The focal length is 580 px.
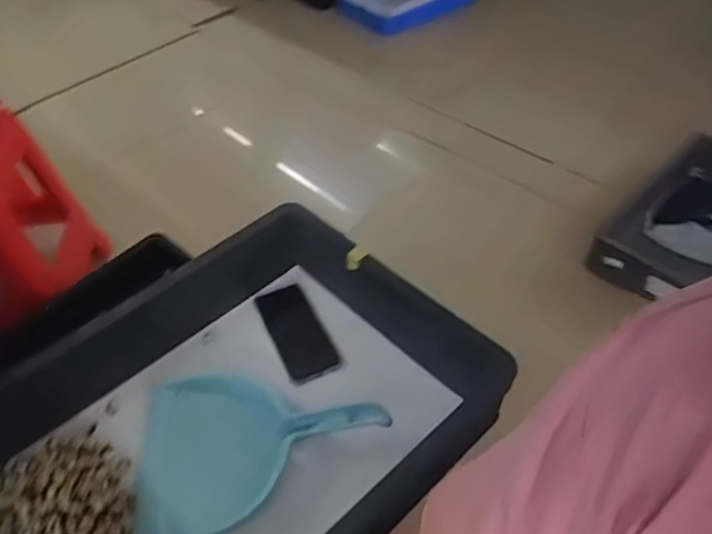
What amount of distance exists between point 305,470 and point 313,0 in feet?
8.107

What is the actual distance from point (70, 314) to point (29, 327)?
3.65 inches

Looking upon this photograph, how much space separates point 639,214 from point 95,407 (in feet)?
4.768

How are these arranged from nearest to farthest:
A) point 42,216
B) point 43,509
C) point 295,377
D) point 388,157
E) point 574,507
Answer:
point 574,507 → point 43,509 → point 295,377 → point 42,216 → point 388,157

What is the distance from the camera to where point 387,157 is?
8.484 feet

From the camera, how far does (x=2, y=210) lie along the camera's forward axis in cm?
117.9

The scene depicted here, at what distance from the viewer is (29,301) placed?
1234 millimetres

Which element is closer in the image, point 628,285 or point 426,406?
point 426,406

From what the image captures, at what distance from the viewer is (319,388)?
76.0 centimetres

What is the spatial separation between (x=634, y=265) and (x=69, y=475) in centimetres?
124.3

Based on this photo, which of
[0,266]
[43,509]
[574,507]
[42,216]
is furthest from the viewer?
[42,216]

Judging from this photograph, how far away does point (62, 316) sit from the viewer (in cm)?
125.3

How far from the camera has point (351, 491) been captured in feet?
2.179

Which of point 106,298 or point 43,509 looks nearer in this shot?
point 43,509

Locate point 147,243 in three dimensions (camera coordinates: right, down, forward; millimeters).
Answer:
(-447, -51, 1226)

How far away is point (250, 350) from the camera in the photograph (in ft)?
2.656

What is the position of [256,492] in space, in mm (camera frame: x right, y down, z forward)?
(-110, 250, 639)

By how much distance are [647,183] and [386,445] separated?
1.196 m

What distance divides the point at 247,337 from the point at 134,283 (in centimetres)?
57.0

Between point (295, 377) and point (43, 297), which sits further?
point (43, 297)

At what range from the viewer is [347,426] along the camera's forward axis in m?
0.676

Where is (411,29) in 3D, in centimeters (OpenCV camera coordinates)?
(21.7, -93.7, 231.1)

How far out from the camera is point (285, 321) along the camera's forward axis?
83.3 cm
